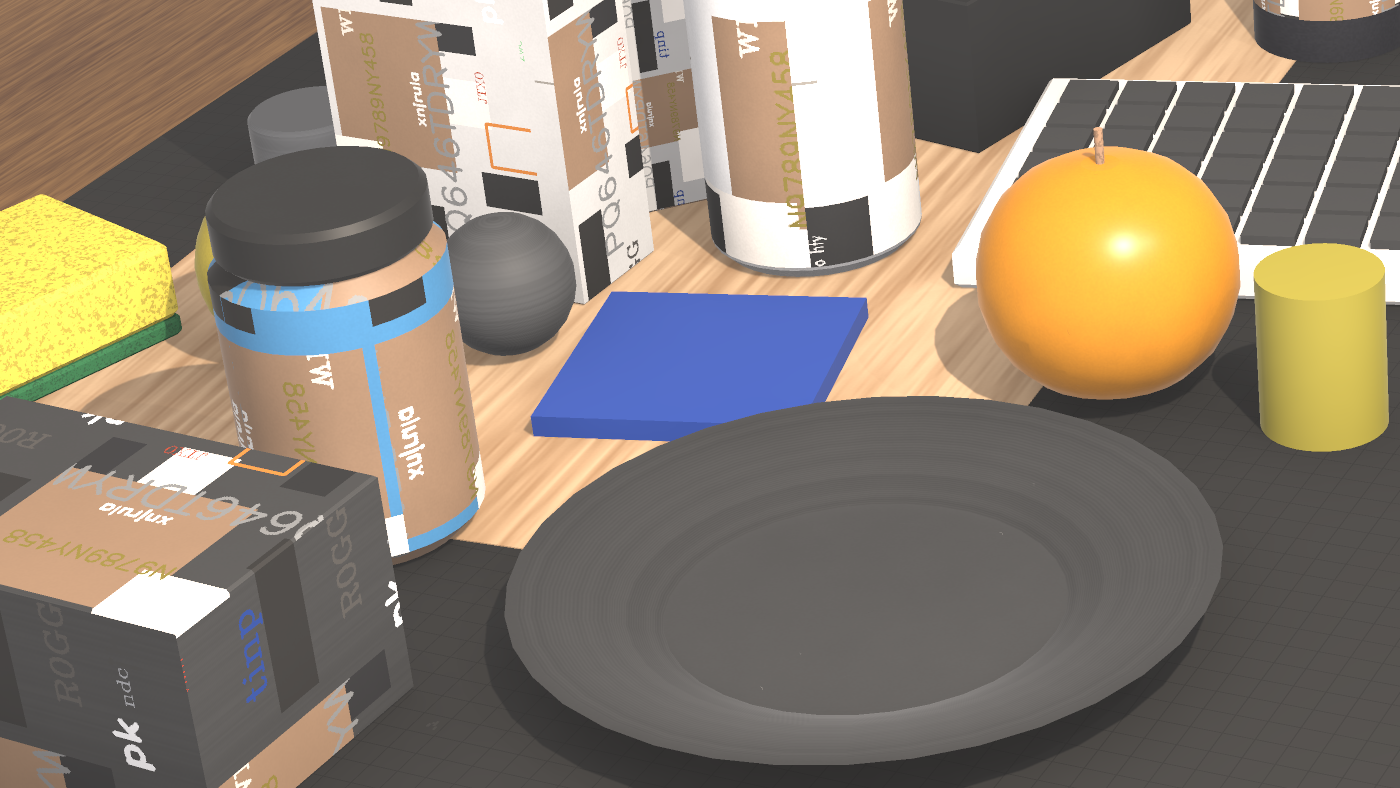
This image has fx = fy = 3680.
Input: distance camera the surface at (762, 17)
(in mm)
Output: 1086 mm
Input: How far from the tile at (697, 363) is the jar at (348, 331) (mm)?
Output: 144 mm
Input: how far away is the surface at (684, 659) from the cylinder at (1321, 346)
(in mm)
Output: 195 mm
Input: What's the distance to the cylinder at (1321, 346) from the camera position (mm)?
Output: 983 mm
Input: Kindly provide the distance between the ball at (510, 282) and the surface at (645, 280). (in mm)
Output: 73 mm
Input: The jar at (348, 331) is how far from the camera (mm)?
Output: 959 mm
